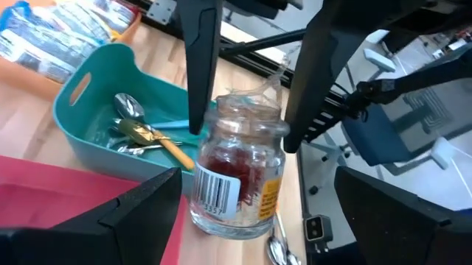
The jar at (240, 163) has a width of 4 cm.
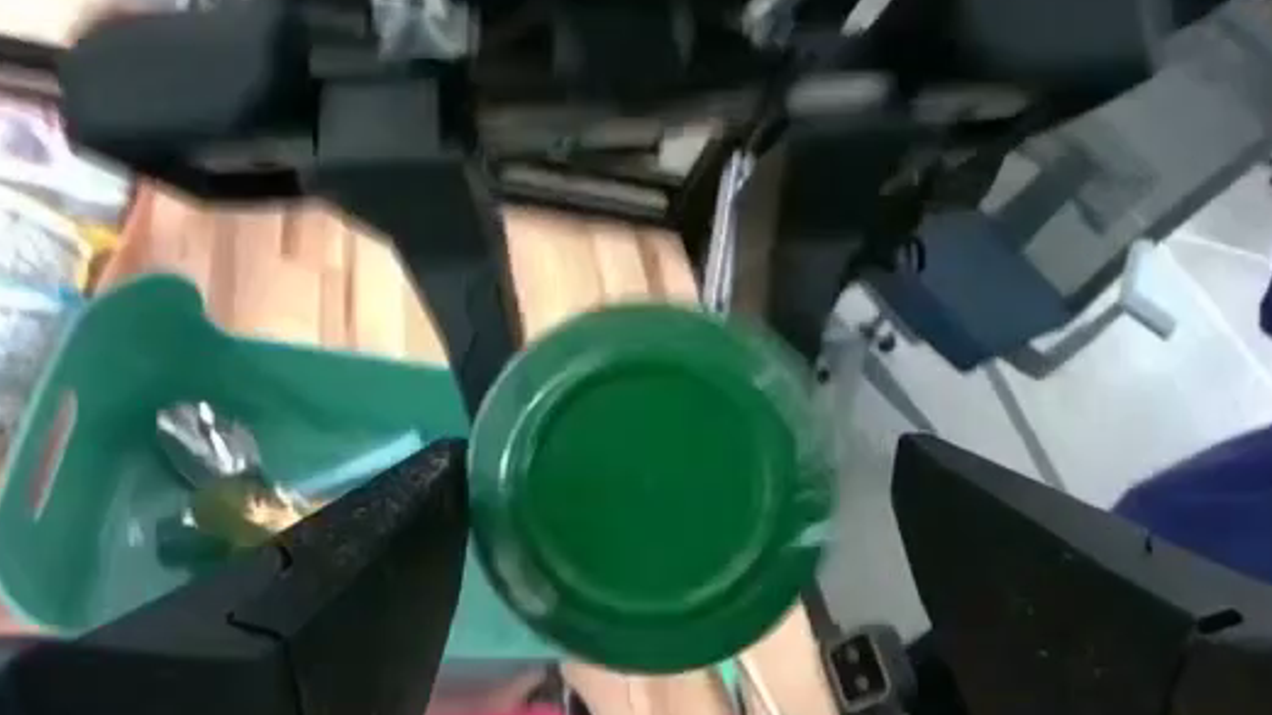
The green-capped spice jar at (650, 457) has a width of 4 cm.
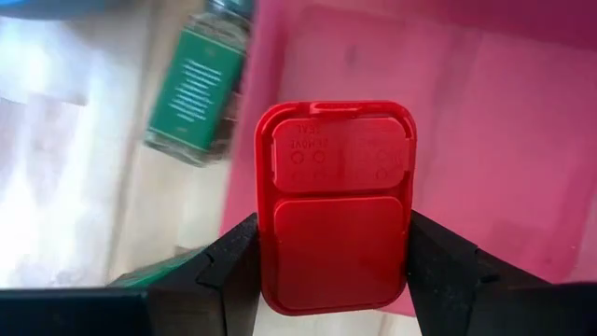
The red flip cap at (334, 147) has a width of 5 cm.
